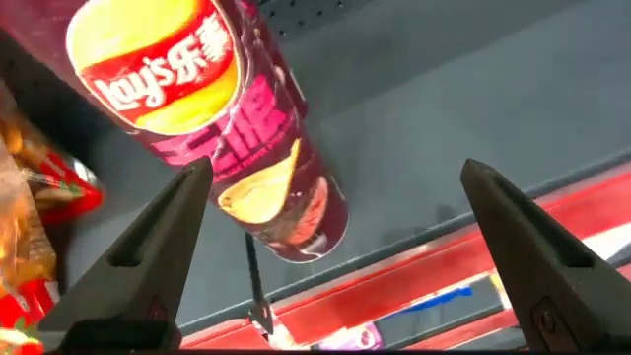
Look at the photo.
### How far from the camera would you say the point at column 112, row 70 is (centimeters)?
about 10.1 centimeters

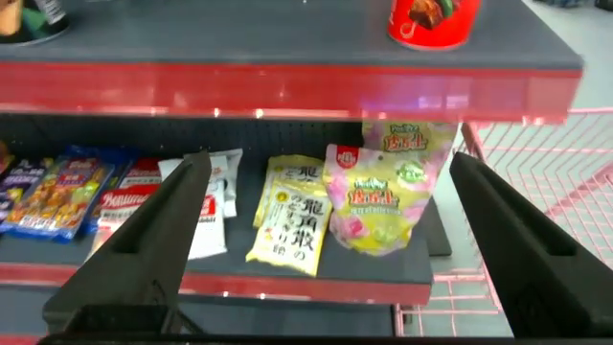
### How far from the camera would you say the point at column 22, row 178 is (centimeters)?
about 71.0 centimeters

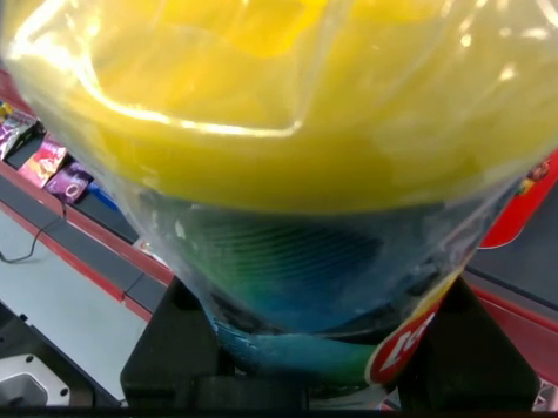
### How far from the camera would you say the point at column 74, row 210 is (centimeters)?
about 84.8 centimeters

